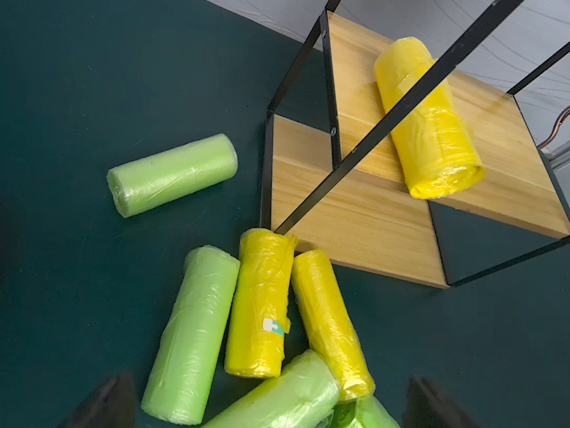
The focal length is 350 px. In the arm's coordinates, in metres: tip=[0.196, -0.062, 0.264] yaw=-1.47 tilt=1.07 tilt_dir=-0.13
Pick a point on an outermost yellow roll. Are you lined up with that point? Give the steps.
Outermost yellow roll: at (334, 342)
Spot straight below the gripper: (158, 421)
Error right in the picture ≈ 0.153 m
Error up in the picture ≈ 0.063 m
Picture right, in the arm's axes = (cos(yaw), sin(yaw)) = (cos(-1.47), sin(-1.47)) = (0.101, -0.995)
Picture up, in the arm's axes = (-sin(yaw), cos(yaw)) = (0.995, 0.101)
Move = error right × picture right + error up × picture up = 0.153 × (0.101, -0.995) + 0.063 × (0.995, 0.101) = (0.078, -0.146) m
Goal = tip + move = (0.196, -0.062) + (0.078, -0.146) = (0.274, -0.208) m
Distance to move = √(0.078² + (-0.146)²) = 0.166 m
Lined up (within 0.02 m)? 0.166 ≥ 0.02, so no
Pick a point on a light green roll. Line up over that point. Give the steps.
Light green roll: at (153, 180)
Spot straight below the gripper: (158, 421)
Error right in the picture ≈ -0.039 m
Error up in the picture ≈ 0.197 m
Picture right, in the arm's axes = (cos(yaw), sin(yaw)) = (cos(-1.47), sin(-1.47)) = (0.101, -0.995)
Picture up, in the arm's axes = (-sin(yaw), cos(yaw)) = (0.995, 0.101)
Move = error right × picture right + error up × picture up = -0.039 × (0.101, -0.995) + 0.197 × (0.995, 0.101) = (0.192, 0.059) m
Goal = tip + move = (0.196, -0.062) + (0.192, 0.059) = (0.388, -0.003) m
Distance to move = √(0.192² + 0.059²) = 0.201 m
Lined up before moving (within 0.02 m)? 0.201 ≥ 0.02, so no
